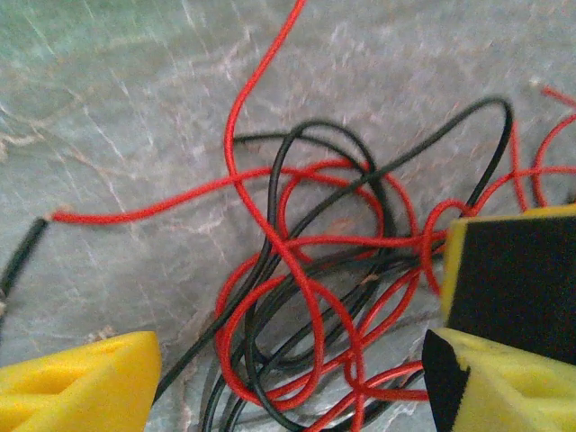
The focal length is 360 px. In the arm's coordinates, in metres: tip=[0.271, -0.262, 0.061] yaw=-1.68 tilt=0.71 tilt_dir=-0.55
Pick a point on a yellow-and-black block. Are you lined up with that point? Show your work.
Yellow-and-black block: pixel (513, 270)
Going straight down, the gripper lands at: (250, 328)
Gap right in the image: about 0.050 m
Gap up in the image: about 0.020 m
Image right, in the arm's axes = (cos(yaw), sin(yaw)) = (cos(-1.68), sin(-1.68)) = (-0.109, -0.994)
Image up, in the arm's axes = (-sin(yaw), cos(yaw)) = (0.994, -0.109)
Move = gap right * image right + gap up * image up = 0.050 * (-0.109, -0.994) + 0.020 * (0.994, -0.109) = (0.014, -0.052) m
New position = tip + move = (0.271, -0.262) + (0.014, -0.052) = (0.285, -0.314) m
Length of the move = sqrt(0.014^2 + (-0.052)^2) = 0.054 m
Lined up (within 0.02 m)? 0.054 >= 0.02, so no
